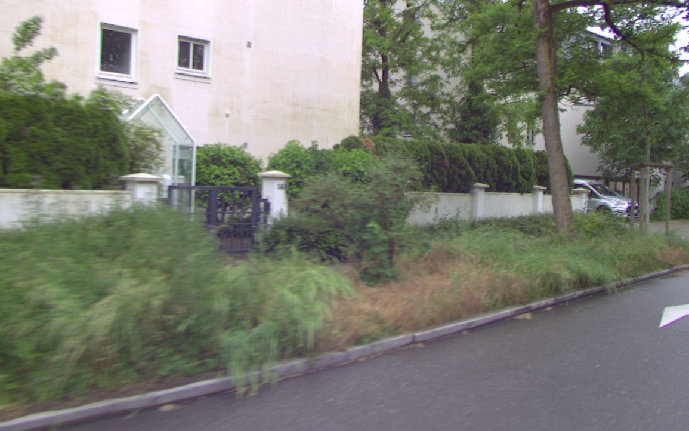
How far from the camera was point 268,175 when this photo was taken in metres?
11.0

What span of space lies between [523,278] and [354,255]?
2.14 metres

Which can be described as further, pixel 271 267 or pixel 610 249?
pixel 610 249

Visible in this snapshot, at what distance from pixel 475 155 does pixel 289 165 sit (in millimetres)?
7381

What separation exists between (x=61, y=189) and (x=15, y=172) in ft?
2.09

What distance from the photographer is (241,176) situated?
13.4 meters

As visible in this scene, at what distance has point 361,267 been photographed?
7.19 meters

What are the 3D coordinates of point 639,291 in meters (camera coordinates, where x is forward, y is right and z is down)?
(9.13, 4.26, 1.04)

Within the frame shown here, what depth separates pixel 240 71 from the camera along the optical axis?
1560cm

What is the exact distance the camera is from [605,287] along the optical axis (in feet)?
29.8

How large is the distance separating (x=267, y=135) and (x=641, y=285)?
985cm

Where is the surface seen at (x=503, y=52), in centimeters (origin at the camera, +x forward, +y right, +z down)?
(1262, 331, -330)

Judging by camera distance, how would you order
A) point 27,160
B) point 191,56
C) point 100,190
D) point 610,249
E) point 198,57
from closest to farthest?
point 27,160 → point 100,190 → point 610,249 → point 191,56 → point 198,57

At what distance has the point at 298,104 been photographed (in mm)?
16922

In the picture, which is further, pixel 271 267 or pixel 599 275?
pixel 599 275

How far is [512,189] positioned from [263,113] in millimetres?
7764

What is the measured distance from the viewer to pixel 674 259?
1176 centimetres

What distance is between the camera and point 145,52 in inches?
544

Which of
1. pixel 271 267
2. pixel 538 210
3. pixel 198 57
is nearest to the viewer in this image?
pixel 271 267

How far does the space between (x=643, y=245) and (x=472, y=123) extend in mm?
12322

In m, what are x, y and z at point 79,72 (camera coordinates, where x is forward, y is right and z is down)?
(12.86, -6.05, -3.12)

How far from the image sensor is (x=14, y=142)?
7.78m

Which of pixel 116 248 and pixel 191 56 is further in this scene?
pixel 191 56
